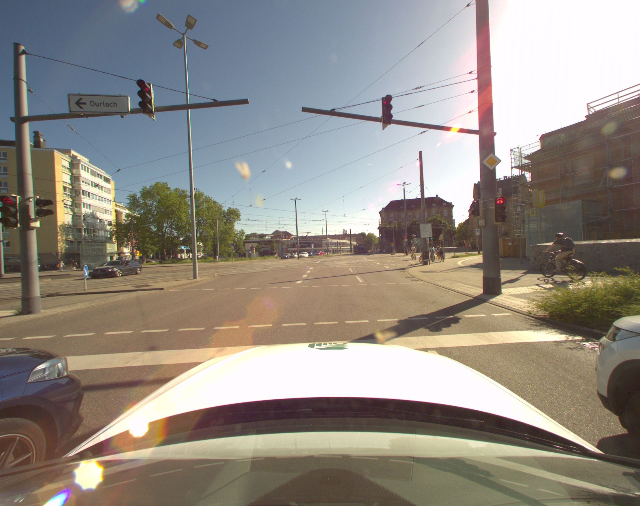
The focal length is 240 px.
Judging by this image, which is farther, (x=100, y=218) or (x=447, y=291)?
(x=100, y=218)

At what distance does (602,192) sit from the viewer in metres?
22.0

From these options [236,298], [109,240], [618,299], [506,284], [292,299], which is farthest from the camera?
[109,240]

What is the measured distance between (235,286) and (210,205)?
66.6 meters

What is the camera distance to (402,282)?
11.9 metres

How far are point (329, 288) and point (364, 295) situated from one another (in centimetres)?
226

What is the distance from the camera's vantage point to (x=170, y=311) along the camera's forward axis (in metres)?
6.52

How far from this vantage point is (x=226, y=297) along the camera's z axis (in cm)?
862

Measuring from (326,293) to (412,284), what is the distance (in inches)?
174

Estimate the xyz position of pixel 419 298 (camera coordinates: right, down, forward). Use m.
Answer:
(3.04, 1.48, 7.69)

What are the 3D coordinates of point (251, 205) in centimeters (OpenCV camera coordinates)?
(-616, -382, 2020)

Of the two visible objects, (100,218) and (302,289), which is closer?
(302,289)

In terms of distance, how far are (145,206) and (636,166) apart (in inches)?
3189

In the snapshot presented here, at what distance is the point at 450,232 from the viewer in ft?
253

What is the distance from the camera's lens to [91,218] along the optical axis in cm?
5388

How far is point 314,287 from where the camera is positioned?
34.6ft

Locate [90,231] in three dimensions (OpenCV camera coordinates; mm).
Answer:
(-52297, -4479, 53551)

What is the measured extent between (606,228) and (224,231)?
71247 mm

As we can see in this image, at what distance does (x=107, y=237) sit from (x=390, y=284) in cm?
7506

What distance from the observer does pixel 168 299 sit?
833cm

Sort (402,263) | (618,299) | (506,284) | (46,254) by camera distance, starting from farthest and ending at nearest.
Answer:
(46,254)
(402,263)
(506,284)
(618,299)

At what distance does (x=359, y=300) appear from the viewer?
24.4 feet

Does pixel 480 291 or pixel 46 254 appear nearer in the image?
pixel 480 291
